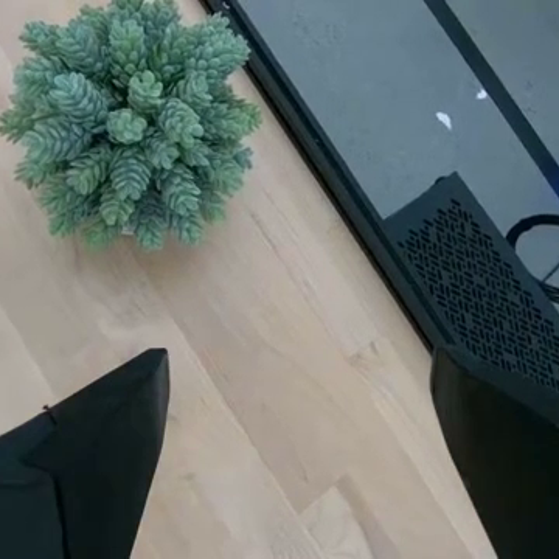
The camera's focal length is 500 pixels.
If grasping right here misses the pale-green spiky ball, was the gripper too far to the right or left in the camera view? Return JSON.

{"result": "right"}

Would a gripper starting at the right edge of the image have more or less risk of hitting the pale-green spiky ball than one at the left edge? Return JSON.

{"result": "less"}

